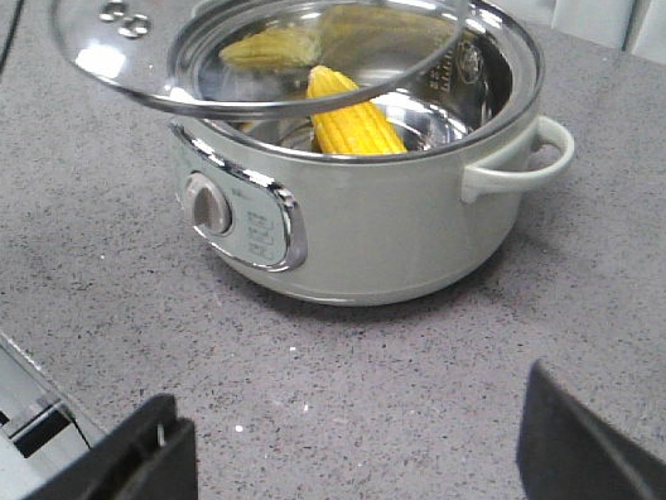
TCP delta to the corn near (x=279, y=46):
left 54mm, then up 60mm, then forward 408mm
